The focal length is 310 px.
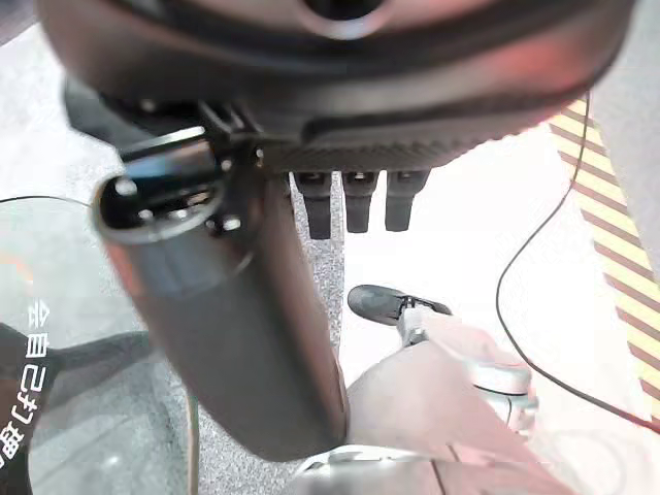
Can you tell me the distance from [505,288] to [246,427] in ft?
2.001

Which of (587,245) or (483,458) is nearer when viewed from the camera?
(483,458)

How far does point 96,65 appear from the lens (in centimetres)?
4.8

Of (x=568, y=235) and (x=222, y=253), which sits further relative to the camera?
(x=568, y=235)

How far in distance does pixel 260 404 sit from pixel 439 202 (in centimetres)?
63.9

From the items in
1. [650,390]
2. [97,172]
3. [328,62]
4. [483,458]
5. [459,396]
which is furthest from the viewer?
[97,172]

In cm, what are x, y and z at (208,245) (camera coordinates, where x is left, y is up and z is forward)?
(2.4, 0.3, 6.3)

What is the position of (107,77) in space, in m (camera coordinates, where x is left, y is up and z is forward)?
(0.035, 0.029, 0.050)

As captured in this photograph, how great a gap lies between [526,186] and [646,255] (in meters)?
0.250

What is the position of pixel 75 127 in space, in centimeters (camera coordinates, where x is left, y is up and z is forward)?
(4.4, 2.3, 5.4)

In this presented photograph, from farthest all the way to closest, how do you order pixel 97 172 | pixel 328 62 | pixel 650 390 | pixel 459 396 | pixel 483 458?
pixel 97 172, pixel 650 390, pixel 459 396, pixel 483 458, pixel 328 62

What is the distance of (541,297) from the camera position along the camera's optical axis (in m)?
0.579

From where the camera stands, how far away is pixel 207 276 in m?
0.065

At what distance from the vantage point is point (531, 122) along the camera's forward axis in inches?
2.31

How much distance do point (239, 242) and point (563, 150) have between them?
0.816m

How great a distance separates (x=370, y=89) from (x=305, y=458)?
4.86 inches

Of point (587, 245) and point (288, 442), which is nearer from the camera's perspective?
point (288, 442)

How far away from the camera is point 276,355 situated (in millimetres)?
83

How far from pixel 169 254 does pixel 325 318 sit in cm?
5.5

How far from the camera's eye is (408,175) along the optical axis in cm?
10.7

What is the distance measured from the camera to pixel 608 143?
0.654m

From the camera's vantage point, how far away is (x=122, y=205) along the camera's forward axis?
6.0 centimetres

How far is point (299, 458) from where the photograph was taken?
117mm
